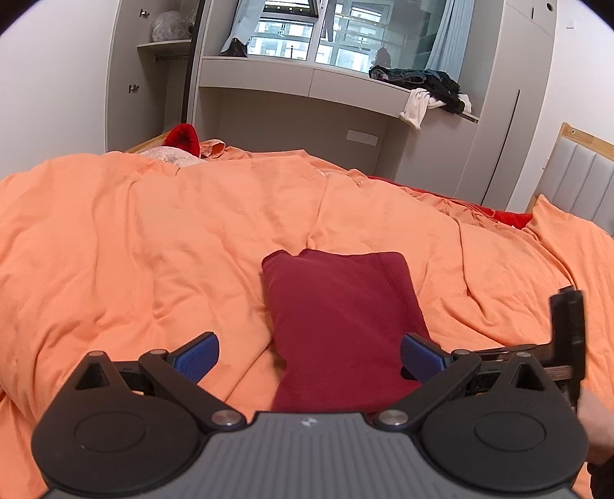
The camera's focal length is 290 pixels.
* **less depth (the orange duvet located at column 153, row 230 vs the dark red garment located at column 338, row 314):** dark red garment
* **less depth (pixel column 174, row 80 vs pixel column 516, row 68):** pixel column 516, row 68
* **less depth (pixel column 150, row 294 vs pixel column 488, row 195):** pixel column 150, row 294
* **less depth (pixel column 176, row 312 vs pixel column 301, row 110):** pixel column 176, row 312
